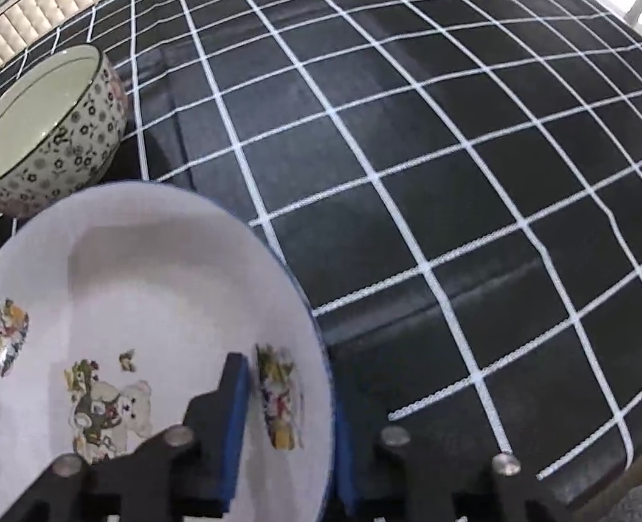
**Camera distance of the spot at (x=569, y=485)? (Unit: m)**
0.122

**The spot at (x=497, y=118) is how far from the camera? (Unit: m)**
0.214

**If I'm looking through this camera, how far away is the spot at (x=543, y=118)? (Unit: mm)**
212

